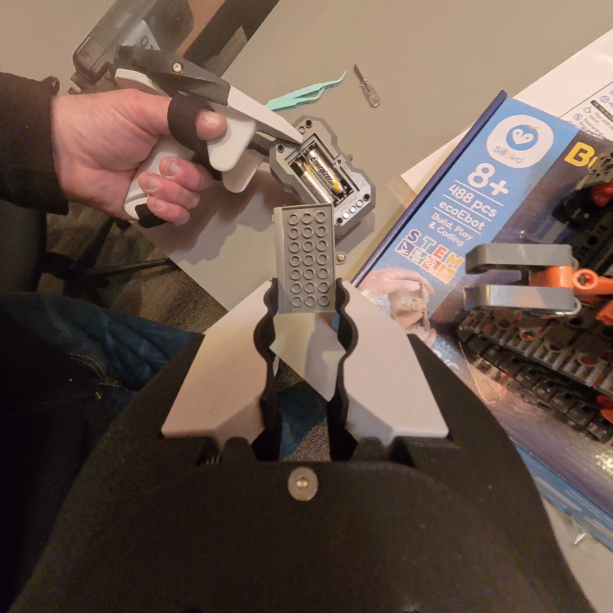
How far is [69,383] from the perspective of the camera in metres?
0.224

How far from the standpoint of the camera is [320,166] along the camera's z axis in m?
0.231

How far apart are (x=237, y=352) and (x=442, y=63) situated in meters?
0.387

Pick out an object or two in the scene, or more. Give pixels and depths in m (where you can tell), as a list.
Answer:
- blue kit box (464, 205): 0.204 m
- clear-handled screwdriver (365, 86)
- small screw (341, 256): 0.149 m
- grey studded cover plate (306, 252): 0.150 m

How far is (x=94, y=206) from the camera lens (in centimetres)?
21.9

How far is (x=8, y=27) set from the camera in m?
0.317

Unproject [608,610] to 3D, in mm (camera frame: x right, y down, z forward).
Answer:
(233, 234, 198)

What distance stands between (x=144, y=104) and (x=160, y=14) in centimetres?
10.0

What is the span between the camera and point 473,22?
28.2cm

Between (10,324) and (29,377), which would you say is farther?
(10,324)

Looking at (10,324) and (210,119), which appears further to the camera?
(10,324)

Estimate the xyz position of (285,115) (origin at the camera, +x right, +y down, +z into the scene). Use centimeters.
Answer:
(-2.5, -23.4, 31.4)

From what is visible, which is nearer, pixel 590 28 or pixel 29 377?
pixel 29 377

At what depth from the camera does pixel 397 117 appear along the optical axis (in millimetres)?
286

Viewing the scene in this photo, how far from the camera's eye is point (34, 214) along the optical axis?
712 millimetres

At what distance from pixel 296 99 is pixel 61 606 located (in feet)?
1.319

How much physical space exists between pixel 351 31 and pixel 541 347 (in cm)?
40.3

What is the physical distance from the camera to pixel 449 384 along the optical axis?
75 mm
